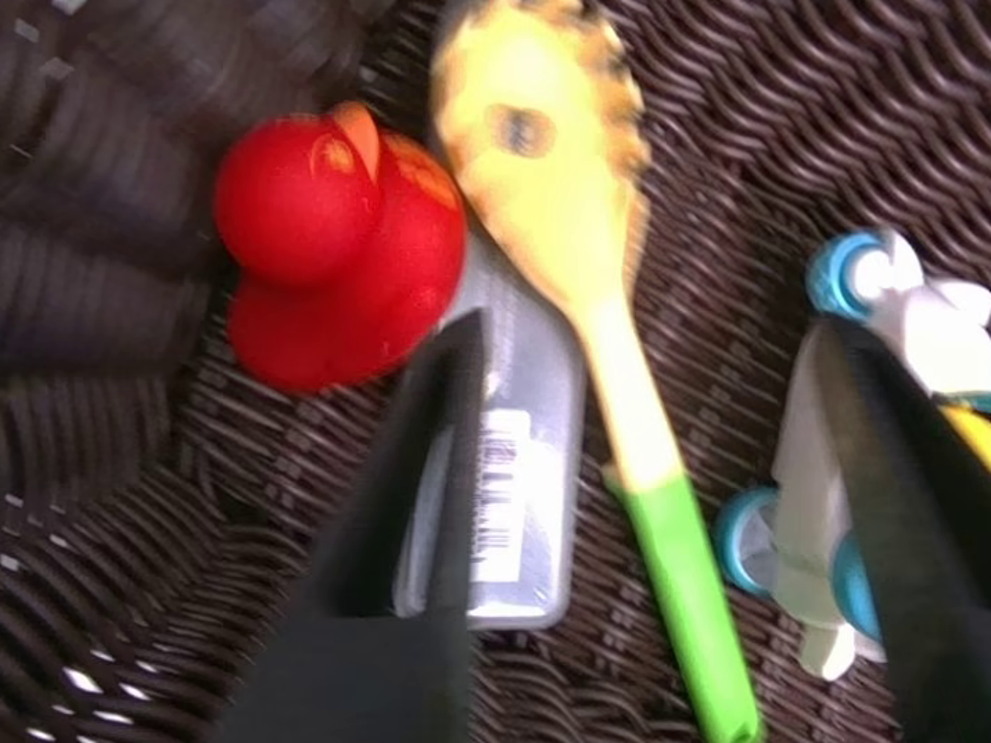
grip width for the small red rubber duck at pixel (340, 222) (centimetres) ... 4
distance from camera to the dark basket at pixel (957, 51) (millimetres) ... 164
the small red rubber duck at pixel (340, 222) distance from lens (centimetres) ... 15
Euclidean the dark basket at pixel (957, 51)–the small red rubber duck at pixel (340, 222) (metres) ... 0.12
